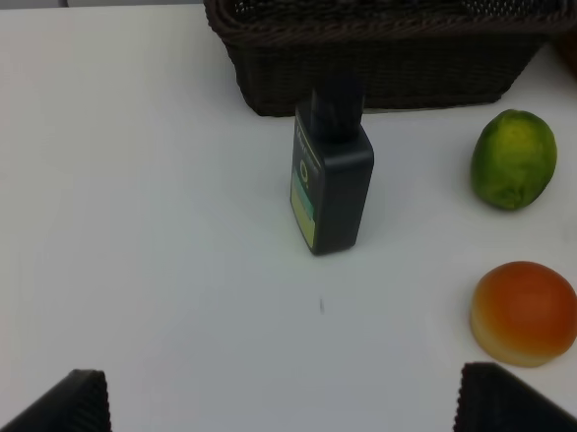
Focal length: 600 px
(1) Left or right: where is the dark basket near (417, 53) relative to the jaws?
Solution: Right
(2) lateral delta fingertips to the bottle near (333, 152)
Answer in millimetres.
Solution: 37 mm right
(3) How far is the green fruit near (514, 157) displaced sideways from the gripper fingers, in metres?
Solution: 0.173 m right
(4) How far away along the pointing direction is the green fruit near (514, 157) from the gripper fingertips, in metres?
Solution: ~0.312 m
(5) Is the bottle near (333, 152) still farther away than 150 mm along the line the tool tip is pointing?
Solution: Yes
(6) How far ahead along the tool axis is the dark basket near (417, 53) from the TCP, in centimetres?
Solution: ~38.4 cm
